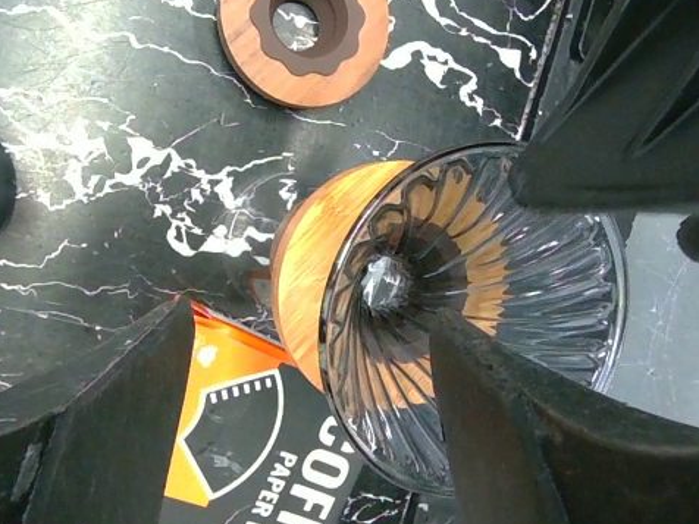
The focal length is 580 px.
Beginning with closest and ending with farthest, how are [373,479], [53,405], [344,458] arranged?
1. [53,405]
2. [344,458]
3. [373,479]

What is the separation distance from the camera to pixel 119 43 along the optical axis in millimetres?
303

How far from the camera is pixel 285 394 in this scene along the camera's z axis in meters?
0.312

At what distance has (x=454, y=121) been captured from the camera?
1.292ft

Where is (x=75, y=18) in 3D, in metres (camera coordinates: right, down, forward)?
(-0.146, -0.130, 0.293)

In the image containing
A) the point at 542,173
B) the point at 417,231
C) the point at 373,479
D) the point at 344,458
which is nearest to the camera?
the point at 542,173

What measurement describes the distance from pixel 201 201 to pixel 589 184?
0.248 m

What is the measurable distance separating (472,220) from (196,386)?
0.164m

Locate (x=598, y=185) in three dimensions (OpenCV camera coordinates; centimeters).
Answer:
(5.4, -1.7, 12.8)

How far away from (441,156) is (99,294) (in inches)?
9.18

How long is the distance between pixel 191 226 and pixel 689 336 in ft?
1.447

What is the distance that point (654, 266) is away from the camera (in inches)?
19.26

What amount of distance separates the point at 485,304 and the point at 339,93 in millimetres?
162

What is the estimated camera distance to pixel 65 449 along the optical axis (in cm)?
7.4

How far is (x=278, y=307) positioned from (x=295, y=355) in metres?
0.019

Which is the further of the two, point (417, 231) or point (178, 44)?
point (178, 44)

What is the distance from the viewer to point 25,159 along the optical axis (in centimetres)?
29.3

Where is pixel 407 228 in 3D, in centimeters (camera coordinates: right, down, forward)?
(2.2, -1.3, 21.8)

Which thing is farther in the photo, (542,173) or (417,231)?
(417,231)

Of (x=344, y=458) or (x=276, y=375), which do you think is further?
(x=344, y=458)

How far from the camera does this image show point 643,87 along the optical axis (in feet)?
0.399

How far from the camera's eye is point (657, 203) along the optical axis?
0.116 metres

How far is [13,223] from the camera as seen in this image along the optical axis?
0.295m
